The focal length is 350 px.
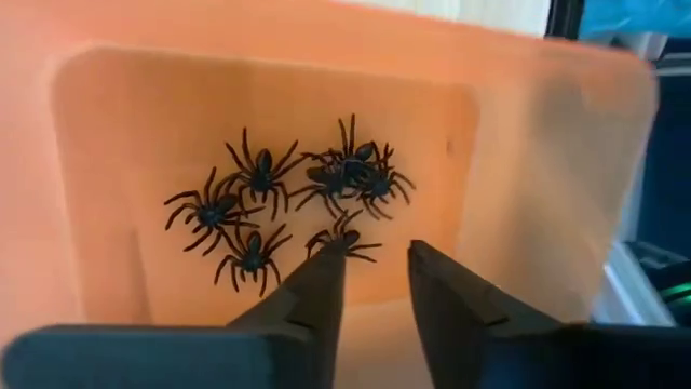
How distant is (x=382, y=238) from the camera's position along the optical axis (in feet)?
0.537

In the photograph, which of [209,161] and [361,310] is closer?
[209,161]

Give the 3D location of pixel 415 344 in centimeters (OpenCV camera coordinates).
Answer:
(2.9, 6.2, 14.8)

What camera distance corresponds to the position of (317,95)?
0.443ft

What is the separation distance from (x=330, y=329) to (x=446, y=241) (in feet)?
0.397

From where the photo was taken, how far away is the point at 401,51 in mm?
142

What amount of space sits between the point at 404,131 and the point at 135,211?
0.110 metres

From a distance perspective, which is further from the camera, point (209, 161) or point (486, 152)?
point (486, 152)

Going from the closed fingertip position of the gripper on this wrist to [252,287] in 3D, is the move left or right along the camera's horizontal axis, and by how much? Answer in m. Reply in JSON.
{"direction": "left", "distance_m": 0.050}

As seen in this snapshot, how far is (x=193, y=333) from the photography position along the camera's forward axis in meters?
0.035

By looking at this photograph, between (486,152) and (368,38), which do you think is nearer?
(368,38)

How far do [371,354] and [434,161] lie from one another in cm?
8.9

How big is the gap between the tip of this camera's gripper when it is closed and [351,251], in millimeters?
49

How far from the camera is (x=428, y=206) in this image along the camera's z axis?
169mm

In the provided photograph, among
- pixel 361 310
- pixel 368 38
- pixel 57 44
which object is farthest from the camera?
pixel 361 310

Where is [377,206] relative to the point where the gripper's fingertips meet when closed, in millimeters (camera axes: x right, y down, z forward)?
(3, -15, 48)

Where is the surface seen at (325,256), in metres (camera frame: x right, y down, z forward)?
(-0.006, 0.015, 0.089)

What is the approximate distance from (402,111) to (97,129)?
11.2cm

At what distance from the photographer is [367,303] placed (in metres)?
0.164

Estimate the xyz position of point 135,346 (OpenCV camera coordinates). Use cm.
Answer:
(-2.1, 1.5, 3.4)

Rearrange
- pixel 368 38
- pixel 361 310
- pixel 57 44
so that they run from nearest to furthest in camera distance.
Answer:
1. pixel 57 44
2. pixel 368 38
3. pixel 361 310

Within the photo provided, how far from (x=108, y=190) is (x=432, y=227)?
0.448 ft

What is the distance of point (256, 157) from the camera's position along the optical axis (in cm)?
13.3

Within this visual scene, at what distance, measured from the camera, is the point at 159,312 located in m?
0.136

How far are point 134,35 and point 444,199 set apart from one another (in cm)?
14.1

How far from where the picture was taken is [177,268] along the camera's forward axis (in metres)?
0.134

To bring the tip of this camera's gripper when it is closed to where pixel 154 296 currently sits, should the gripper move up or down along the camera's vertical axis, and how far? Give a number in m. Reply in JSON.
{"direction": "down", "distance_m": 0.019}
